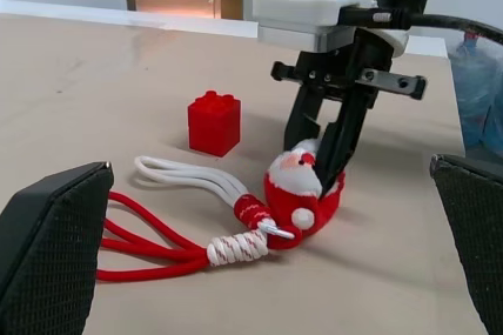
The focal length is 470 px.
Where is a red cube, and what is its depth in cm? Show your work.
Location: (213, 114)
Edges: (214, 92), (214, 155)
Apparent size = 155 - 92 = 63 px
Actual size: about 4.9 cm
Distance = focal length * actual size / apparent size = 470 * 4.9 / 63 = 36.6 cm
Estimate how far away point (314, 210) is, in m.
0.252
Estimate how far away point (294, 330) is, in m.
0.210
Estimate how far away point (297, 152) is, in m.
0.271
